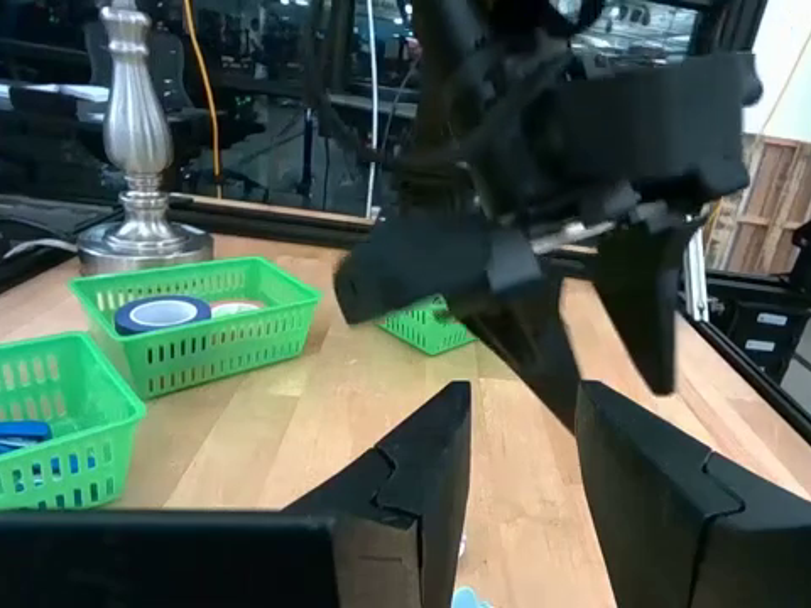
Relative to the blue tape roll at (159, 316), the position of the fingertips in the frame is lower.
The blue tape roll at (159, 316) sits 38.3 cm from the gripper's fingertips.
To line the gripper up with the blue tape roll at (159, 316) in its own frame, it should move 24.4 cm left and 8.8 cm down.
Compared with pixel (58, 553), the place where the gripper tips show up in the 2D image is higher.
